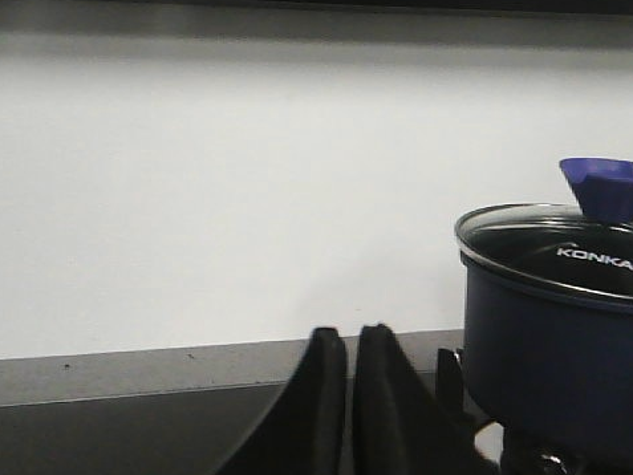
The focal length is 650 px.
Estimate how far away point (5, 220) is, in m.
0.55
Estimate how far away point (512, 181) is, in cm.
63.7
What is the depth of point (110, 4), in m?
0.54
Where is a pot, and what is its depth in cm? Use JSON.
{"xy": [623, 346], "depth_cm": 29.6}
